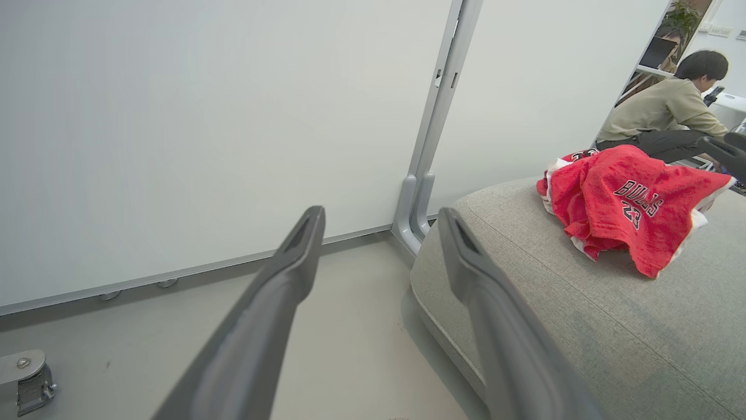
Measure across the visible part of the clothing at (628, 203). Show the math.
True size ≈ 13.0 cm
Edge pixels: (615, 249), (644, 153)
Size in the image = √((644 - 615)² + (249 - 153)²) = 100 px
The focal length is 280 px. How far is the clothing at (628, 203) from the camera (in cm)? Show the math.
Depth = focal length × true size / size in the image = 280 × 13.0 / 100 = 36.4 cm
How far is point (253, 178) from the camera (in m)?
0.562
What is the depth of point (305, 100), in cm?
52.8
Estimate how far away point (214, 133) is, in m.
0.482
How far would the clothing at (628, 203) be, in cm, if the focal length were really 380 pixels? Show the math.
Depth = focal length × true size / size in the image = 380 × 13.0 / 100 = 49.4 cm
